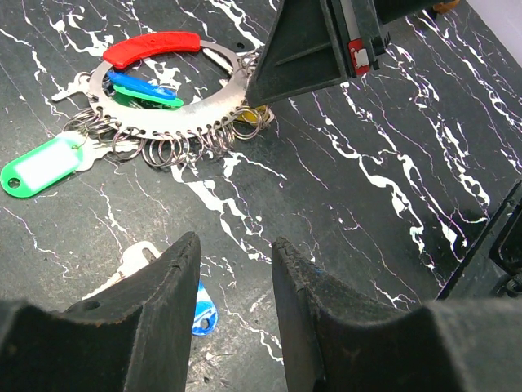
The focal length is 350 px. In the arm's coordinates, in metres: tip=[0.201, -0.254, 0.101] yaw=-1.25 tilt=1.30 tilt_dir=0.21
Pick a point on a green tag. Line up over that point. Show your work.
Green tag: at (42, 163)
Where the gripper would land: (183, 277)
Error right in the picture: about -0.091 m
Error up in the picture: about 0.060 m
Picture right, in the arm's axes = (cos(yaw), sin(yaw)) = (cos(-1.25), sin(-1.25)) = (0.315, -0.949)
Picture up, in the arm's axes = (-sin(yaw), cos(yaw)) = (0.949, 0.315)
Move = error right * picture right + error up * picture up = -0.091 * (0.315, -0.949) + 0.060 * (0.949, 0.315) = (0.028, 0.105) m
Goal = tip + move = (0.201, -0.254) + (0.028, 0.105) = (0.229, -0.149) m
Length of the move = sqrt(0.028^2 + 0.105^2) = 0.109 m
Lined up before the move (within 0.02 m)? 0.109 >= 0.02, so no
